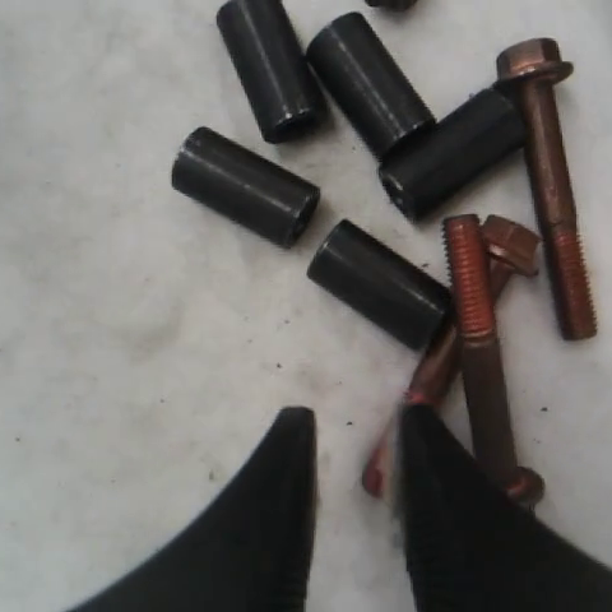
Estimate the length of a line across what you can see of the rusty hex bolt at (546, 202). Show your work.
Physical size ≈ 6.8 cm
Opposite edges: (531, 40), (557, 316)
Size in pixels = sqrt((557 - 531)^2 + (316 - 40)^2) = 277 px
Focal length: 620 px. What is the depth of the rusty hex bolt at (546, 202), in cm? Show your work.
Depth = focal length * physical size / size in pixels = 620 * 6.8 / 277 = 15.2 cm
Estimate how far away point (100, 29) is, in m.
0.169
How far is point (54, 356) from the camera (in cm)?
16.3
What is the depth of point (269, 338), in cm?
16.2
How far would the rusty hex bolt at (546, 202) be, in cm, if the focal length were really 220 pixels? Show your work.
Depth = focal length * physical size / size in pixels = 220 * 6.8 / 277 = 5.4 cm
